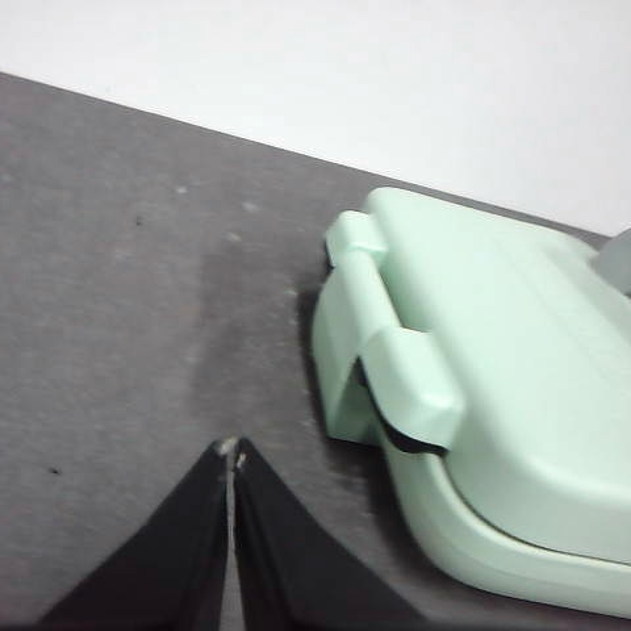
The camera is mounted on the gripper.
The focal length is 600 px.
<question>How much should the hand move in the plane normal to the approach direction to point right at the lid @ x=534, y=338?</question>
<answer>Right 13.2 cm / down 3.1 cm</answer>
